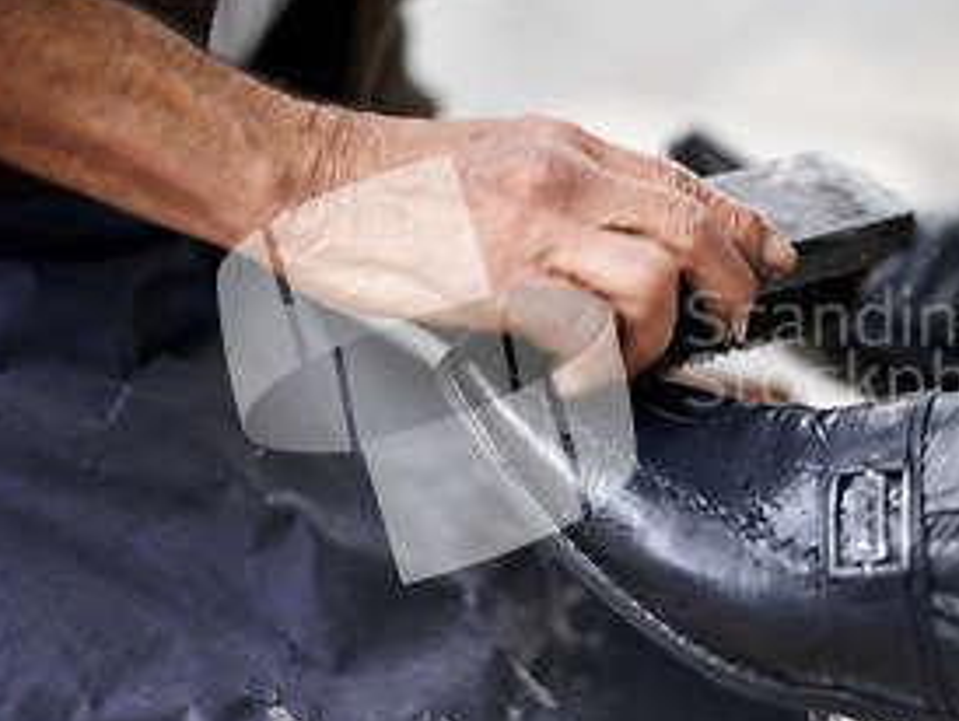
The distance from the camera to the shoe buckle at column 866, row 523 is 71.1 cm.
Going straight from the black leather shoe at column 932, row 603 to the shoe buckle at column 866, row 523 covers 3.1 cm.
The black leather shoe at column 932, row 603 appears at a camera distance of 69.7 cm.
The depth of point column 204, row 691 is 77.6 cm.
Relative to the camera, point column 607, row 271 sits at a depth of 72.1 cm.
The distance from the camera to point column 946, row 582 is 69.5 cm.
The range from the camera to point column 771, row 425 is 75.4 cm.
